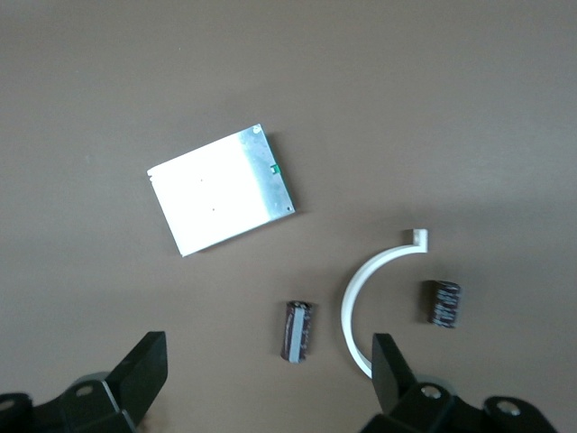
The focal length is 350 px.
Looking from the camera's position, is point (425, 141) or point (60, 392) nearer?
point (425, 141)

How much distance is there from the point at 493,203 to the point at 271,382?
1.080ft

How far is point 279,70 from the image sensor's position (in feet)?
1.293

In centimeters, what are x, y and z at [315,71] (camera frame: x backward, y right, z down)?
(-39.3, 2.8, -16.8)

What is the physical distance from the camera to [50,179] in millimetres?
410

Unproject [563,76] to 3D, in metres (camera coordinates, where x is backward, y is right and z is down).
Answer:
(-0.383, 0.301, -0.159)

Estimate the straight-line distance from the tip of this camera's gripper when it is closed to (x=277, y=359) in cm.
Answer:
26.7

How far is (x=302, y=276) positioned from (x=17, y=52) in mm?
421

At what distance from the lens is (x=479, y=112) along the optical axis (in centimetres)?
38.8

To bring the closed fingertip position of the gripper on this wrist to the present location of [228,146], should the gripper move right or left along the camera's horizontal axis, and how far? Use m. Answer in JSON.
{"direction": "left", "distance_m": 0.055}

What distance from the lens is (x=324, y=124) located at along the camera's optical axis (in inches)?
15.57

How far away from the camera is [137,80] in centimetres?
40.1

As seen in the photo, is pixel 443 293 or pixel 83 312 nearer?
pixel 443 293

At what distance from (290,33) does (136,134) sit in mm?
211

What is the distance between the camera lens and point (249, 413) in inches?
16.36

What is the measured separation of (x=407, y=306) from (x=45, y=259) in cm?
43.2

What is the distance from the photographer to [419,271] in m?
0.400

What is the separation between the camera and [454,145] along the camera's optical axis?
1.283ft

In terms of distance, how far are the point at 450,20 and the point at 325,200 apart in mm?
243

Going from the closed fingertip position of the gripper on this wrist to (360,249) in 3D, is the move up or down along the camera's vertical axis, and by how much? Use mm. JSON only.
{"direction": "up", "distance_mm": 29}

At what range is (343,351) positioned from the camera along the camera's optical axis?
0.408 meters

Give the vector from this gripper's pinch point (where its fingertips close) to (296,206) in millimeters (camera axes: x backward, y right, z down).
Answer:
(-237, 16, -79)

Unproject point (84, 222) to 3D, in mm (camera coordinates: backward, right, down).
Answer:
(-411, -245, 2)

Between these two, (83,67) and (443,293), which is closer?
(443,293)

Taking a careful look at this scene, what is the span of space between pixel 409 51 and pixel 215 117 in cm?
23.0
